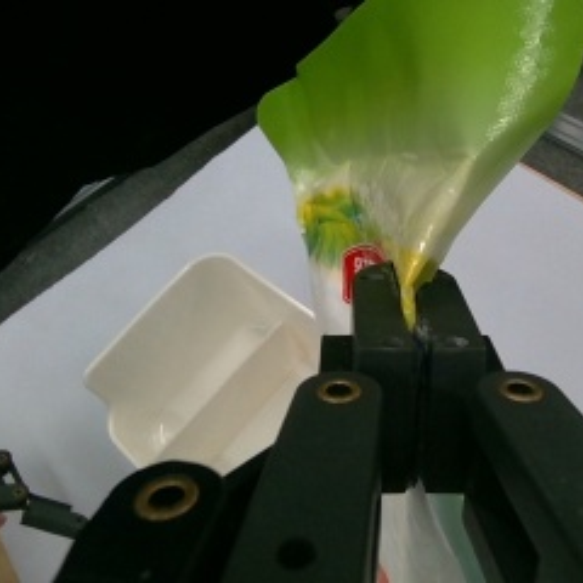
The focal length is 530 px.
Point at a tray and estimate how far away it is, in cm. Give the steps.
Location: (139, 402)
Opposite edges: (127, 458), (286, 293)
Span in the image = √((286 − 127)² + (458 − 293)²) = 229 px
Real span ≈ 15.3 cm
Depth = focal length × real span ÷ span in the image = 530 × 15.3 ÷ 229 = 35.4 cm
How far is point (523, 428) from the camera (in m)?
0.065
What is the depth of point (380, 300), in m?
0.095
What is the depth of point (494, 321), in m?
0.403
